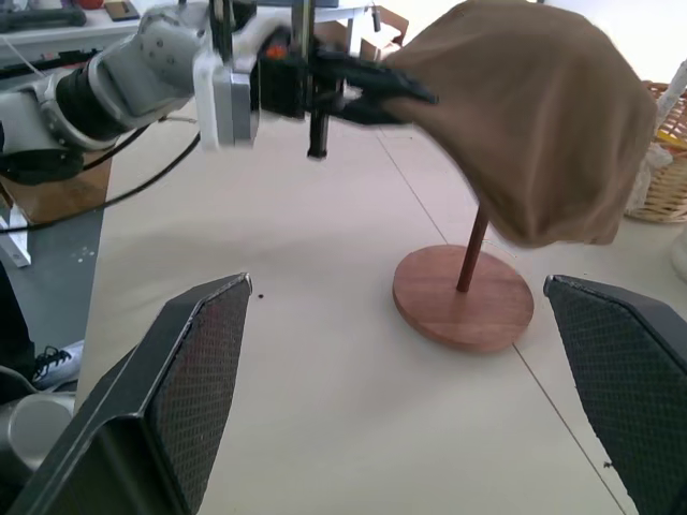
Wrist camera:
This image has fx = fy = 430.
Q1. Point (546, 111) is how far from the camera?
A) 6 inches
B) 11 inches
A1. B) 11 inches

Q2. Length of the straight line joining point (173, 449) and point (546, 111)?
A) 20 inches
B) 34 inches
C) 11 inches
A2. C) 11 inches

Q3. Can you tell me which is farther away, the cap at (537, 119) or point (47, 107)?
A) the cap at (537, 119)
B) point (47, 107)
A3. B) point (47, 107)

